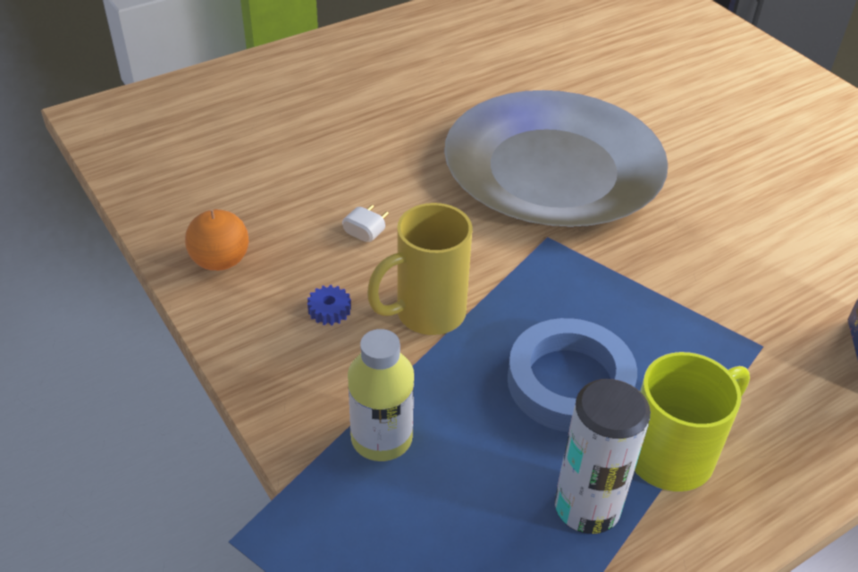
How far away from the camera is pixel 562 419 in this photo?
2.679 feet

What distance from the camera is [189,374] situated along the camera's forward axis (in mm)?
1788

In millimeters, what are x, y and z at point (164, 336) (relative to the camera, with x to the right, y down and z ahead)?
(-509, 97, 1854)

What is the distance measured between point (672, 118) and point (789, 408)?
0.441 metres

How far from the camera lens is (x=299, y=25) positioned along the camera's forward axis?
2.302 metres

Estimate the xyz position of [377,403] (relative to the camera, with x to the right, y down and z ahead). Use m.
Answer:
(-0.040, 0.091, 0.747)

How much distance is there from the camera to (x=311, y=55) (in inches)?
48.99

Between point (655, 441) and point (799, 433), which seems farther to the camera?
point (799, 433)

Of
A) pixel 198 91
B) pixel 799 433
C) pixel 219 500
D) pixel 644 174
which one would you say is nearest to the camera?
pixel 799 433

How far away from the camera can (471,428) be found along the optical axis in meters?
0.827

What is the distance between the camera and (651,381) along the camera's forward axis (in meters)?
0.786

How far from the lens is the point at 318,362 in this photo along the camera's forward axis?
87.8 centimetres

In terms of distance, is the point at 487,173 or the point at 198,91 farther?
the point at 198,91

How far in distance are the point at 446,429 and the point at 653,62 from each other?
657 millimetres

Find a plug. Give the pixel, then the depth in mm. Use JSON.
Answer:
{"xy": [364, 223], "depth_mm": 981}

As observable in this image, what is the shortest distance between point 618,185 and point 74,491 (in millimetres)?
1068

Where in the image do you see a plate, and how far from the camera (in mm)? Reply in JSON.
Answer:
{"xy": [556, 158], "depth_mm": 1096}

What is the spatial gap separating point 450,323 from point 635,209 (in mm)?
251

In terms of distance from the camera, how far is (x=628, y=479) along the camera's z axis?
0.715 meters
